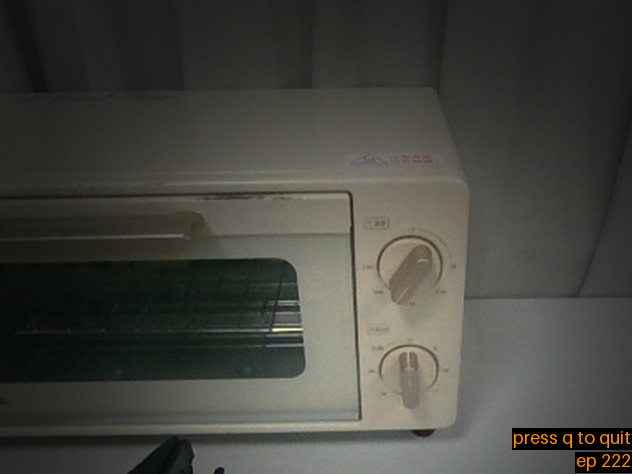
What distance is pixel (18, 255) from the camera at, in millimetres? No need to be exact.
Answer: Maybe 354 mm.
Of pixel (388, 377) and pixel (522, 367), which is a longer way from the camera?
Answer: Pixel (522, 367), it's more distant.
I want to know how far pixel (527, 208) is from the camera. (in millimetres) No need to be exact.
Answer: Around 560 mm.
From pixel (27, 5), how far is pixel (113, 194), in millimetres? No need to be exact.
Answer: roughly 267 mm
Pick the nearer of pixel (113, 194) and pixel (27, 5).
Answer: pixel (113, 194)
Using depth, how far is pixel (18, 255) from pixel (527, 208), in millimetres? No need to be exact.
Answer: 396 mm or so.
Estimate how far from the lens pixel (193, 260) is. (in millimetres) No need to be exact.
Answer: It's roughly 383 mm from the lens.
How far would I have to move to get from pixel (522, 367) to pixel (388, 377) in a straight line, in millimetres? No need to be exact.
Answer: About 154 mm apart.
